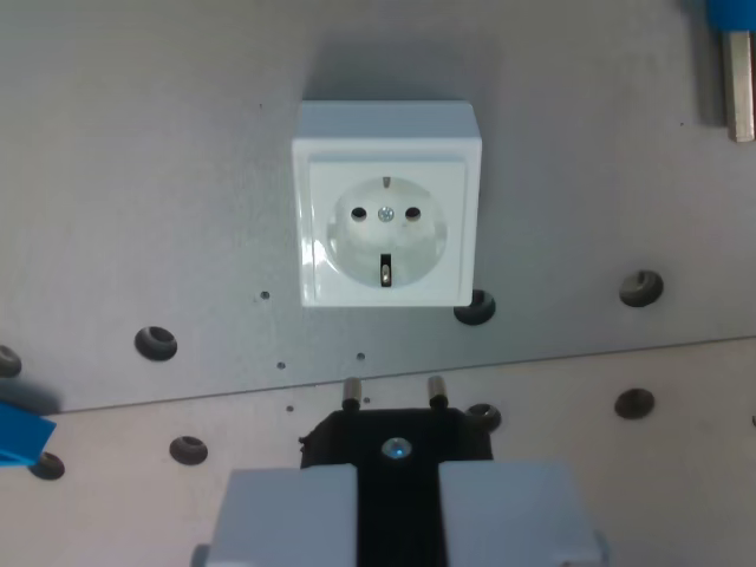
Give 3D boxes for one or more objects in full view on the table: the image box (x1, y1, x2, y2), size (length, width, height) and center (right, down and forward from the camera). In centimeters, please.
- white power socket: [293, 102, 482, 307]; [6.1, 5.8, 5.3]; [0.3, -3.1, 25.4] cm

